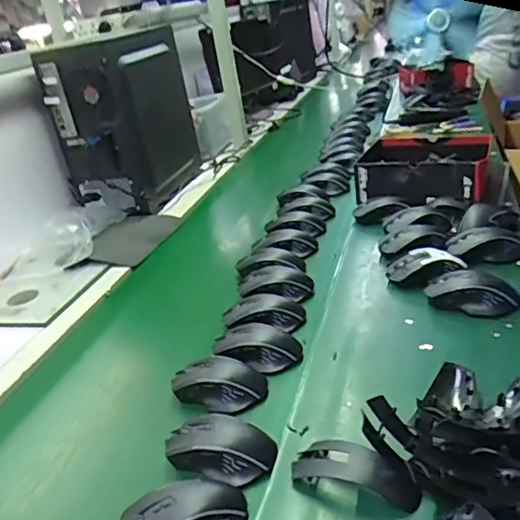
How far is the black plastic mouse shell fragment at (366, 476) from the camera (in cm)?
50.8
